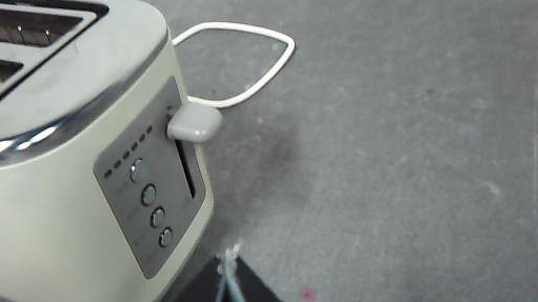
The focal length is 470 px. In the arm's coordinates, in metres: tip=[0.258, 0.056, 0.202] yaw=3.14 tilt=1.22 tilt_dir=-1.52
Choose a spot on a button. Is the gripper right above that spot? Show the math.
Button: at (137, 170)
Spot straight below the gripper: below the picture
Gap right in the picture ≈ -0.064 m
Gap up in the picture ≈ 0.118 m
Picture right, in the arm's axes = (cos(yaw), sin(yaw)) = (cos(3.14), sin(3.14)) = (-1.000, 0.002)
Picture up, in the arm's axes = (-sin(yaw), cos(yaw)) = (-0.002, -1.000)
Move = gap right × picture right + gap up × picture up = -0.064 × (-1.000, 0.002) + 0.118 × (-0.002, -1.000) = (0.064, -0.118) m
New position = tip + move = (0.258, 0.056) + (0.064, -0.118) = (0.322, -0.062) m
Distance to move = √(0.064² + (-0.118)²) = 0.134 m
Lined up (within 0.02 m)? 0.134 ≥ 0.02, so no
